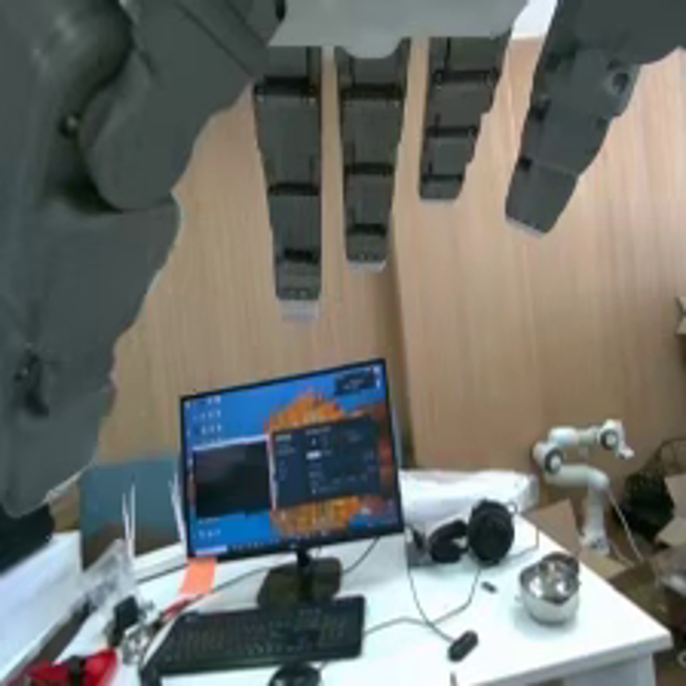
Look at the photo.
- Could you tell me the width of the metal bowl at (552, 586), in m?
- Close to 0.10 metres.
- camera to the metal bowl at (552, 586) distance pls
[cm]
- About 79 centimetres.
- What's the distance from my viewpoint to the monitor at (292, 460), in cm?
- The depth is 105 centimetres.
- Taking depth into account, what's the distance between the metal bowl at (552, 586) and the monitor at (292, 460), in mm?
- It comes to 601 millimetres.
